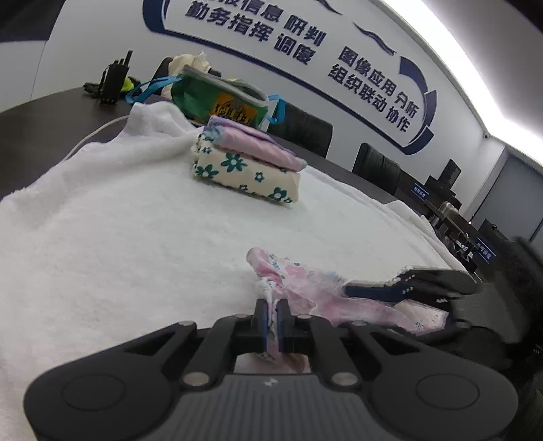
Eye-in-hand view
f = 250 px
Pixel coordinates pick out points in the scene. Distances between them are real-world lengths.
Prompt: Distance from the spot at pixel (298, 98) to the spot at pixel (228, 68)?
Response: Roughly 81.1 cm.

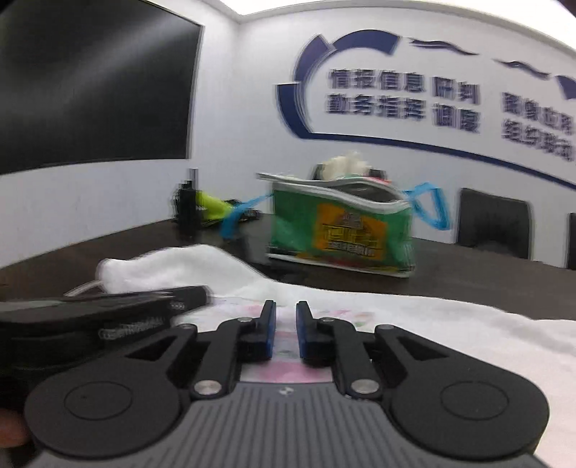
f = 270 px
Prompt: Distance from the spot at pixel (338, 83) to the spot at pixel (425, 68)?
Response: Roughly 82.3 cm.

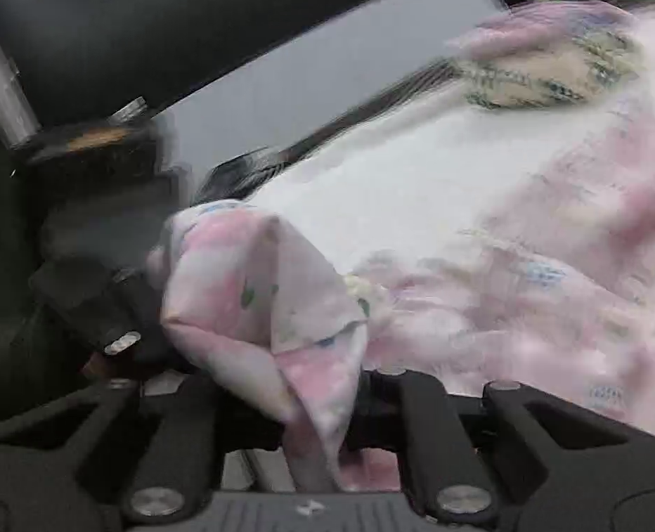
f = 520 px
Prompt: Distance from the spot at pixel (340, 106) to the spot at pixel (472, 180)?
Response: Roughly 195.2 cm.

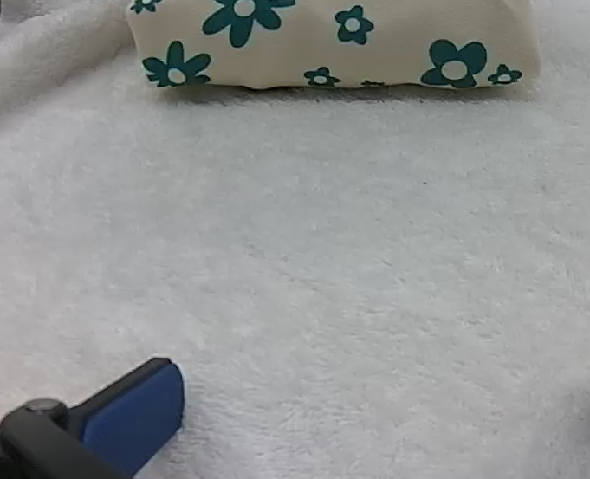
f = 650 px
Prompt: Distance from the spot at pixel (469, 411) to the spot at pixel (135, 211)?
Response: Roughly 12.7 cm.

